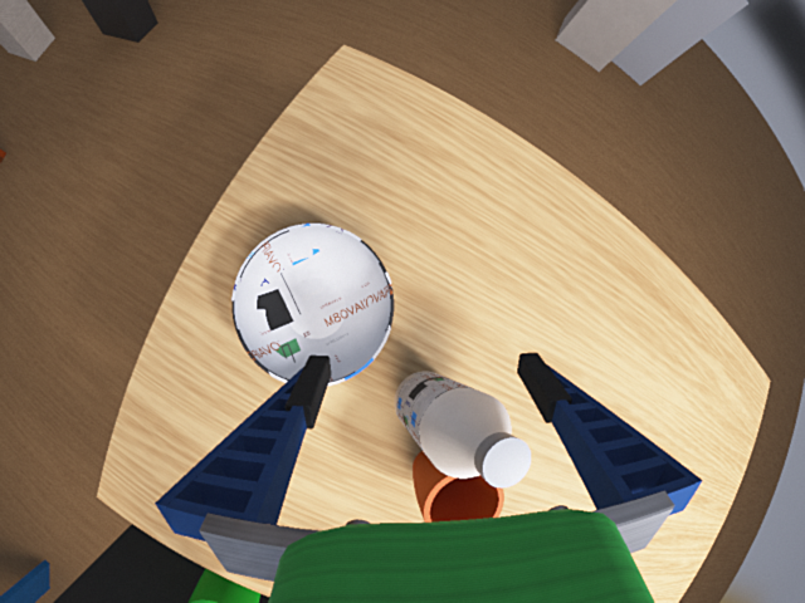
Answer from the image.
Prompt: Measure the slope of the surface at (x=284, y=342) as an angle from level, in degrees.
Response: 42 degrees

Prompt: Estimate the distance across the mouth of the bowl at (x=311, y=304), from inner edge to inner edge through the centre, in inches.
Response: 5.4 inches

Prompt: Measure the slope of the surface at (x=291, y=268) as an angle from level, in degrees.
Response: 42 degrees

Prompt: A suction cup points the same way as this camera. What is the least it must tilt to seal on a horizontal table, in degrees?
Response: 12 degrees

